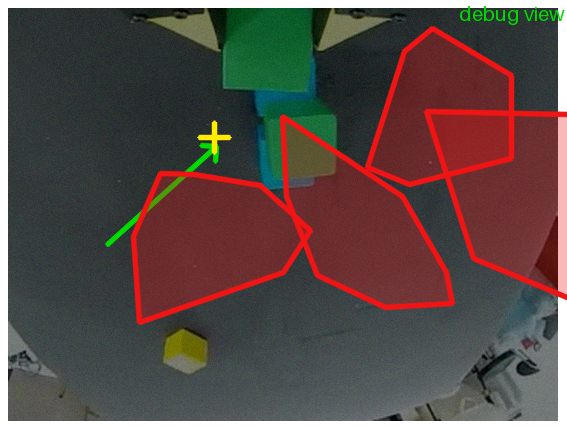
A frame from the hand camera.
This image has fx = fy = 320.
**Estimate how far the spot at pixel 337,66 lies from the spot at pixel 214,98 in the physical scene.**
approximately 3.1 inches

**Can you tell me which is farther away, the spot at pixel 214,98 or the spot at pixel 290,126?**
the spot at pixel 214,98

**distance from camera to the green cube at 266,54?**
approximately 3.9 inches

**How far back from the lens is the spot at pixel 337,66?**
approximately 7.0 inches

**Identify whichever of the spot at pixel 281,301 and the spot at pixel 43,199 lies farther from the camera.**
the spot at pixel 281,301

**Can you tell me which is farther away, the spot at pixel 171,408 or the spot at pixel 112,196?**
the spot at pixel 171,408

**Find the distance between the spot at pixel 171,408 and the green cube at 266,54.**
approximately 19.1 inches

